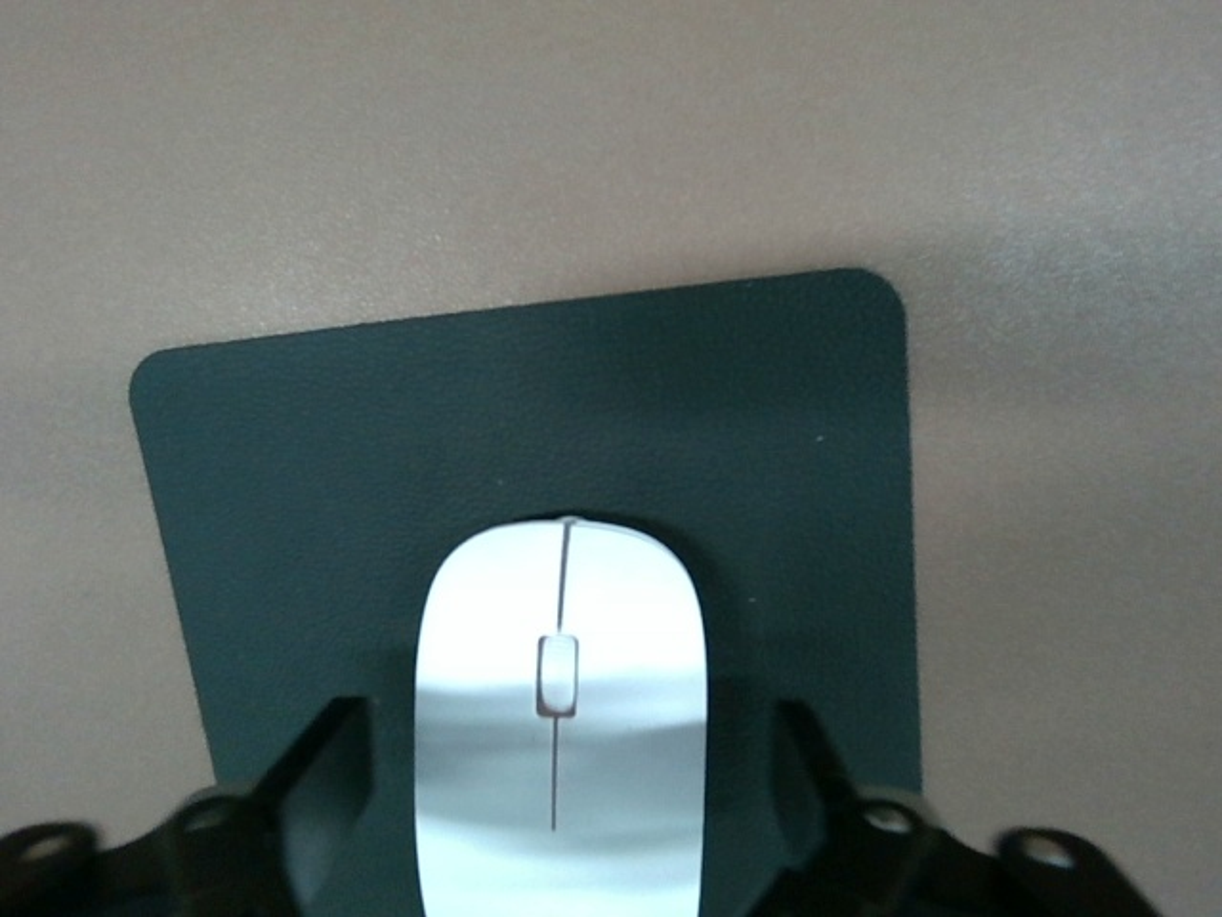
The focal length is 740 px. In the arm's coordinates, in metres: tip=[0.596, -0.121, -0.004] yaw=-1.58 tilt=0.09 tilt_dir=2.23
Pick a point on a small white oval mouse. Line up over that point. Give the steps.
Small white oval mouse: pixel (560, 719)
Going straight down, the gripper lands at: (570, 746)
Error right in the image ≈ 0.003 m
Error up in the image ≈ 0.020 m
Image right, in the arm's axes = (cos(yaw), sin(yaw)) = (cos(-1.58), sin(-1.58)) = (-0.009, -1.000)
Image up, in the arm's axes = (-sin(yaw), cos(yaw)) = (1.000, -0.009)
Move = error right · image right + error up · image up = 0.003 · (-0.009, -1.000) + 0.020 · (1.000, -0.009) = (0.020, -0.003) m
Goal = tip + move = (0.596, -0.121) + (0.020, -0.003) = (0.616, -0.124) m
Length of the move = √(0.020² + (-0.003)²) = 0.02022 m
Lined up to begin with (within 0.02 m)? 0.02022 ≥ 0.02, so no
